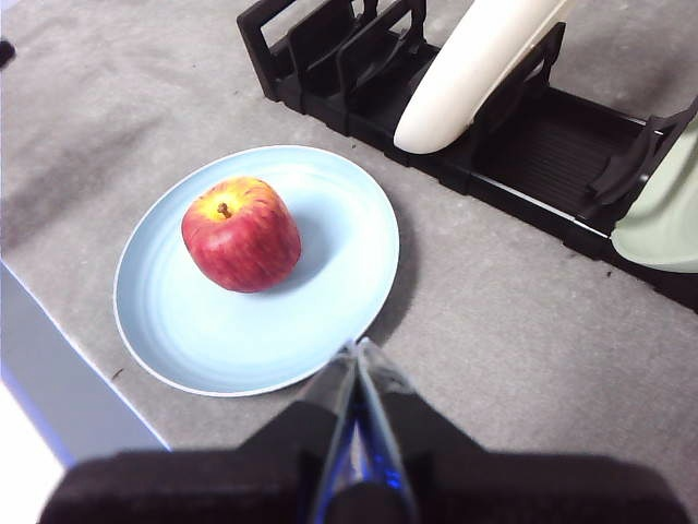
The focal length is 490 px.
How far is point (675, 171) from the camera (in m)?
0.325
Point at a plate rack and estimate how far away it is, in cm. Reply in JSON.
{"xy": [545, 143], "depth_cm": 37.7}
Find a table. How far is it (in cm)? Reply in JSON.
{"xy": [513, 317], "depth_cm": 31.2}
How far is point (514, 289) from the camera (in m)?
0.322
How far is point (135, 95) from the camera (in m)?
0.496
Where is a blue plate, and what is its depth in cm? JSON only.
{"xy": [328, 317], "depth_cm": 32.6}
